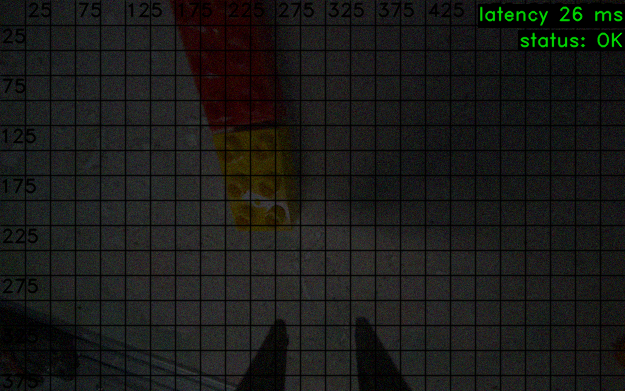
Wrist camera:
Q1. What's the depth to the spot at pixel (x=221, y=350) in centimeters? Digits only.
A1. 19.5

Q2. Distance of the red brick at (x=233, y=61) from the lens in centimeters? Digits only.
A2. 8.6

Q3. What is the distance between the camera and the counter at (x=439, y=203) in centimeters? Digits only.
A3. 11.6

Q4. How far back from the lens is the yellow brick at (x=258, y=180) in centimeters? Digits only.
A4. 10.7

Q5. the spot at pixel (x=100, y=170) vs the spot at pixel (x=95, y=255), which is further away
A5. spot at pixel (x=95, y=255)

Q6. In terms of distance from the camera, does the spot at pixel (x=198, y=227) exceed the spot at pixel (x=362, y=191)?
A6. Yes.

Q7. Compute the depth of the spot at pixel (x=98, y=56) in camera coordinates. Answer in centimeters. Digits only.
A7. 11.8

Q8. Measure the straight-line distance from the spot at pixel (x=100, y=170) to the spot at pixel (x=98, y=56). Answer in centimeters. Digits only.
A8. 6.5

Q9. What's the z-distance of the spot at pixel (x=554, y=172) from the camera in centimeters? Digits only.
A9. 10.2

